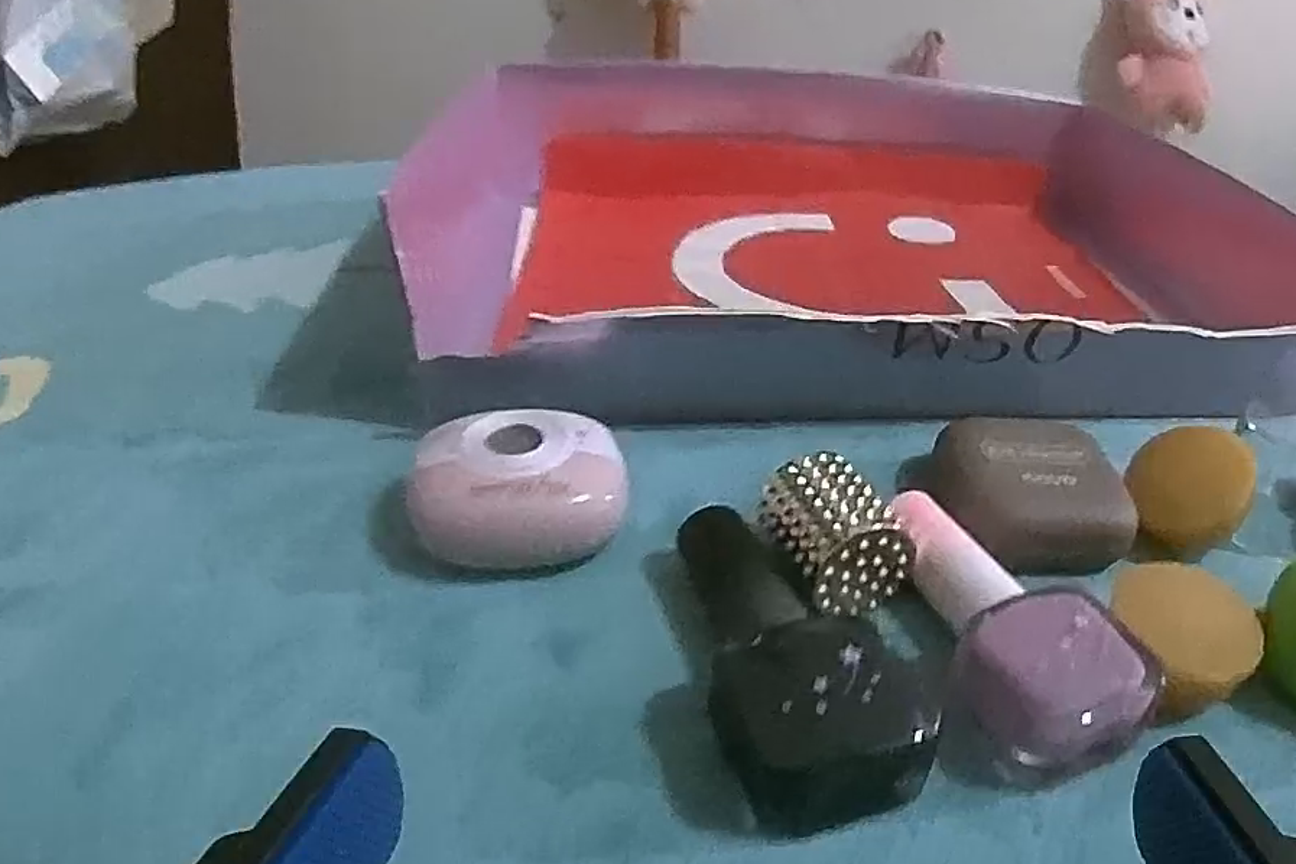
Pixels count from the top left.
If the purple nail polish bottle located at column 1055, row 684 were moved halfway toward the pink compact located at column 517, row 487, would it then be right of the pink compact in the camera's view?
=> Yes.
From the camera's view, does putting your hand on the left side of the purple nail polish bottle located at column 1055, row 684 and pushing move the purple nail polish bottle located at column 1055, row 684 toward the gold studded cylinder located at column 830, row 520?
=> No.
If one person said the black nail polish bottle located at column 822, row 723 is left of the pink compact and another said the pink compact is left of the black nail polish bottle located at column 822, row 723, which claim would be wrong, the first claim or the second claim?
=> The first claim.
